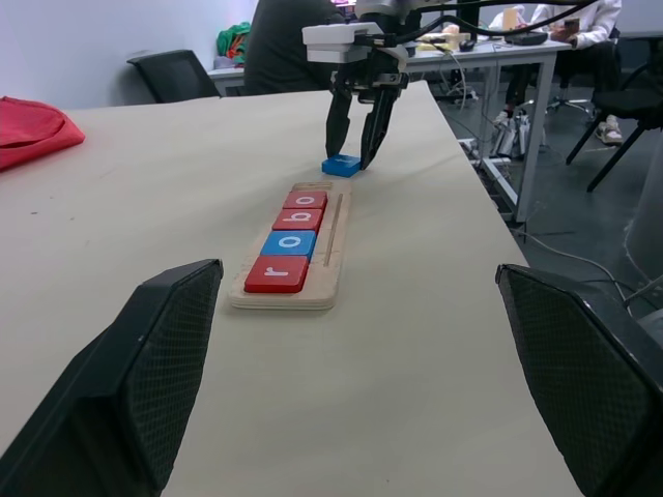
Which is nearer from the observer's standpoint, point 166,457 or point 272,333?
point 166,457

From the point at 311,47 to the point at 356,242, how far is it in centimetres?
16.7

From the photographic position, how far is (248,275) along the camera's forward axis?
0.721ft

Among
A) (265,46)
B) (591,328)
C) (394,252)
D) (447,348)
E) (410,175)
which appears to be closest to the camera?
(591,328)

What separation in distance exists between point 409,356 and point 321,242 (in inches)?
3.93

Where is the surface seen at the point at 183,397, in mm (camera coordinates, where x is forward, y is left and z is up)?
(77, 28, -28)

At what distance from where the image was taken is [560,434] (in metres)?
0.08

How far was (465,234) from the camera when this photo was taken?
0.27 metres

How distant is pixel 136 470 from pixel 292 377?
0.12 meters

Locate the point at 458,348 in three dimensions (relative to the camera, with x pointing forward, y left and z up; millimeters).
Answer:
(181, -57, -44)

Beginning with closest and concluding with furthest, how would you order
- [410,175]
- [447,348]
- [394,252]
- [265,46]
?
[447,348] < [394,252] < [410,175] < [265,46]

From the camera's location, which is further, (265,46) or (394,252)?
(265,46)

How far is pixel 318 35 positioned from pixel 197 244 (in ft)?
0.60

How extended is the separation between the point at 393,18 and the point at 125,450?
34.5 cm

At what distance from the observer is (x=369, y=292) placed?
0.748 feet

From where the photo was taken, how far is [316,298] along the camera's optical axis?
0.684ft

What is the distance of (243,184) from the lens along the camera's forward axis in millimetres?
376

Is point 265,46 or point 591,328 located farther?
point 265,46

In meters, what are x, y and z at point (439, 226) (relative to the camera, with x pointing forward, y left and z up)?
(0.284, -0.076, 0.017)

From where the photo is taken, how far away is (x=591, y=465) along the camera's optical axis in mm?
68

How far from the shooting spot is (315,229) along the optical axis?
263 millimetres

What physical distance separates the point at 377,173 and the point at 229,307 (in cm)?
20.9

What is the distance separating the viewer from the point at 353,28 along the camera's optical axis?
301mm
